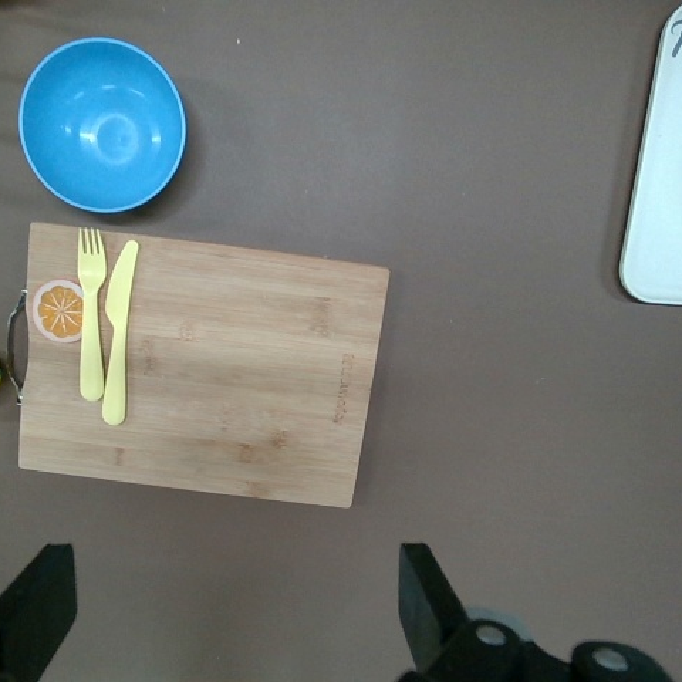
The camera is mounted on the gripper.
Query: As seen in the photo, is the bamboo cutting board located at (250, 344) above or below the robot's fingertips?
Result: above
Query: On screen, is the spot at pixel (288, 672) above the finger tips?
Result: no
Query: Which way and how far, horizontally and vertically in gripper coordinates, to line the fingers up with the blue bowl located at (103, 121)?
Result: 14.0 cm left / 23.2 cm up
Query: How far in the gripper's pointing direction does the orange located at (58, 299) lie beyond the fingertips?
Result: 34.6 cm
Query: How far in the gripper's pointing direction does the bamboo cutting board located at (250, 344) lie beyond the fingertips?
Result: 35.3 cm
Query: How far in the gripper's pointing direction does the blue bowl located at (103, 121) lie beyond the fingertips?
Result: 33.8 cm
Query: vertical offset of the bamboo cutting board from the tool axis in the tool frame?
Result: 3.4 cm up
